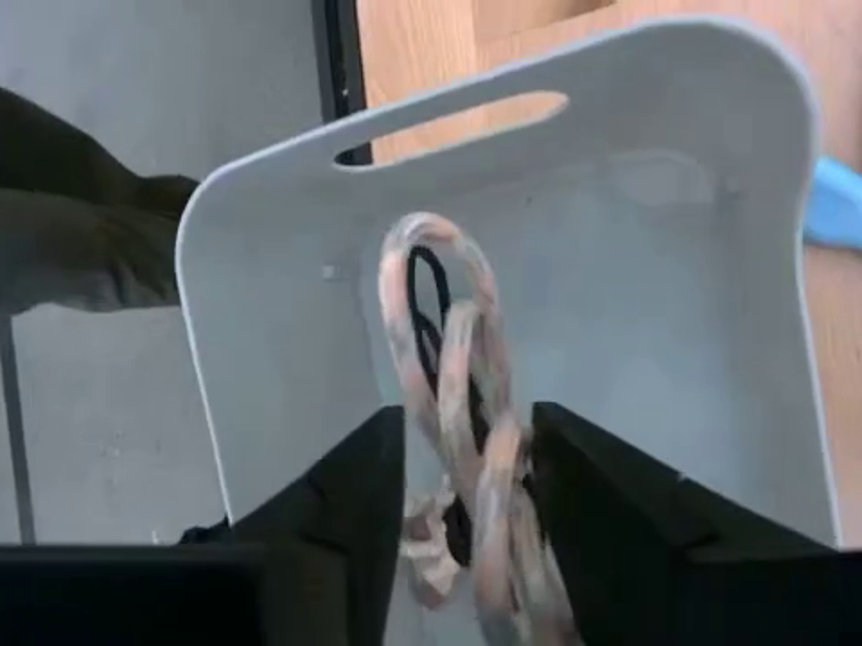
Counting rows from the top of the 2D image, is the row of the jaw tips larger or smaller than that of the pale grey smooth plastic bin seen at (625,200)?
The row number is larger for the jaw tips.

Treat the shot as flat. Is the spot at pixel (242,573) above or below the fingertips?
The spot at pixel (242,573) appears below the fingertips in the shot.

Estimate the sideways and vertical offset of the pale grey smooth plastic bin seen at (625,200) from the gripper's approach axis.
Move 5.8 cm to the right and 2.8 cm up.

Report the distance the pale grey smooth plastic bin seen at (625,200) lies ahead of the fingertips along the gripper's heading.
Roughly 9.3 cm.

